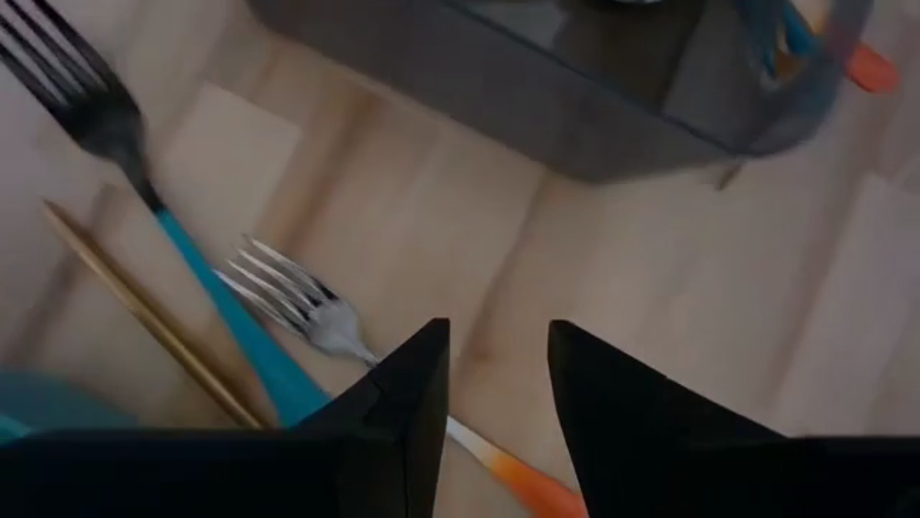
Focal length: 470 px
If the image were flipped top-to-bottom, would the blue handle at (298,396) lie to the left or right of the fork at (72,81)?

right

If a bug swapped left and right in a detector, which object would it wrongly call the right one, the blue handle at (298,396) or the fork at (72,81)?

the fork

If the photo is trimmed a little at a time from the top, which of the fork at (72,81) or the blue handle at (298,396) gets cut off first?

the fork

Sweeping a ruler's edge bottom-to-top across the picture, which object does it meet first, the fork at (72,81) or the blue handle at (298,396)?

the blue handle

